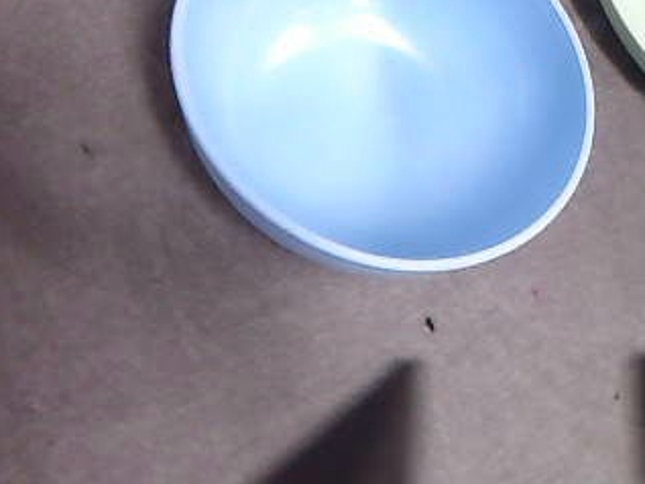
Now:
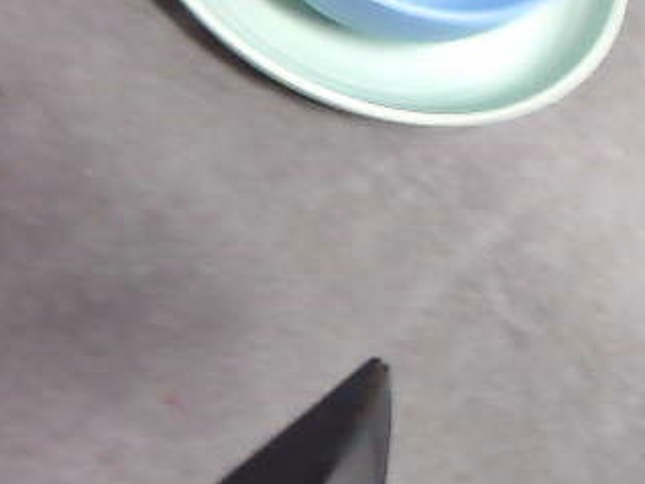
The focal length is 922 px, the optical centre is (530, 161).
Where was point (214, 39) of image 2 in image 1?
[609, 45]
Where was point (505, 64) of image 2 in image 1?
out of view
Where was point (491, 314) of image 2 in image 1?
out of view
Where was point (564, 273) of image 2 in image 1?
out of view
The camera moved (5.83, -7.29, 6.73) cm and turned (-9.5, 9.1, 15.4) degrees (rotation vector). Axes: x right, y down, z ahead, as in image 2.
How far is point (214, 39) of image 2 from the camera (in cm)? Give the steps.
In image 1: (609, 45)
Lens distortion: small
Corrected for the turn = (609, 45) rotated by (9.5, -9.1, -15.4) degrees = (408, -112)
Disparity in x = 408 - 214 = 194 px
Pixels from centre = 408 - 530 = -122 px
Depth = (focal length * move right - pixels from centre * move ahead) / disparity = (922 * 5.83 - (-122) * 6.73) / 194 = (5375.26 - (-821.06)) / 194 = 6196.32 / 194 = 31.9 cm
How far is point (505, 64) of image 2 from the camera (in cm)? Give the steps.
In image 1: out of view, so can't triangulate
Estimated depth: about 37.8 cm
